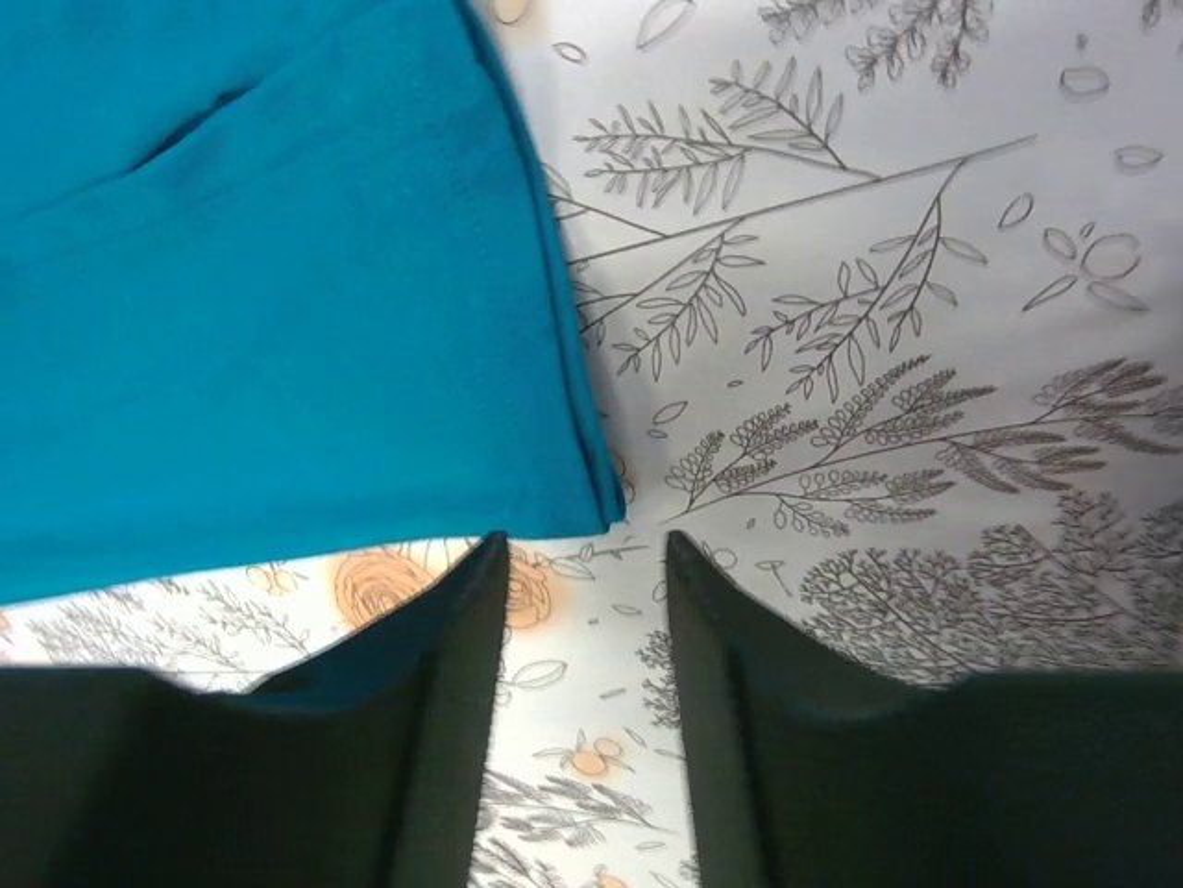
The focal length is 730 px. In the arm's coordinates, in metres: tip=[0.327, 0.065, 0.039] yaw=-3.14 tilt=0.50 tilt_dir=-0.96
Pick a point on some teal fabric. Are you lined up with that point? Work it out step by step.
Teal fabric: pixel (289, 337)
Where the gripper would land: (619, 487)
Gap right in the picture: about -0.085 m
Gap up in the picture: about 0.029 m
Picture right, in the arm's axes = (cos(yaw), sin(yaw)) = (cos(-3.14), sin(-3.14)) = (-1.000, -0.002)
Picture up, in the arm's axes = (-sin(yaw), cos(yaw)) = (0.002, -1.000)
Move = gap right * picture right + gap up * picture up = -0.085 * (-1.000, -0.002) + 0.029 * (0.002, -1.000) = (0.085, -0.029) m
Goal = tip + move = (0.327, 0.065) + (0.085, -0.029) = (0.412, 0.036) m
Length of the move = sqrt(0.085^2 + (-0.029)^2) = 0.090 m
Lined up (within 0.02 m)? 0.090 >= 0.02, so no
